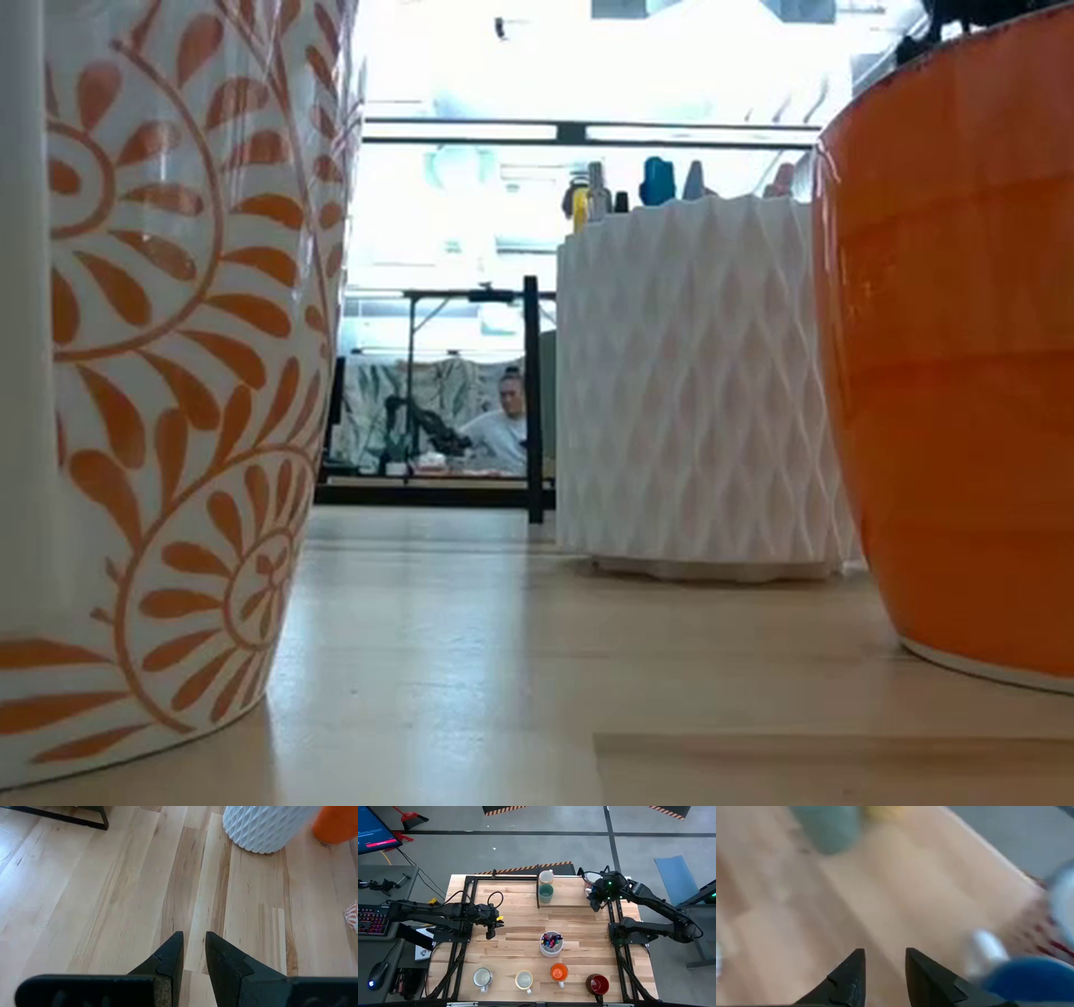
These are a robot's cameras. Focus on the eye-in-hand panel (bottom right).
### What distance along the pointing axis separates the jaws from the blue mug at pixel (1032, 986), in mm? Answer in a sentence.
The remaining forward travel before the fingers are even with the blue mug at pixel (1032, 986) is 38 millimeters.

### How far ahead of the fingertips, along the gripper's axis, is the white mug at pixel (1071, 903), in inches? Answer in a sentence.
Projected onto the approach axis, the distance from the fingertips to the white mug at pixel (1071, 903) comes to 2.5 inches.

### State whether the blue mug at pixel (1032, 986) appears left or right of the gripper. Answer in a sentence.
Aligning the TCP with the blue mug at pixel (1032, 986) requires a shift to the right.

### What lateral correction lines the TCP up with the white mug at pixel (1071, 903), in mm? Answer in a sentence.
The lateral move that lines the hand up with the white mug at pixel (1071, 903) is 138 millimeters right.

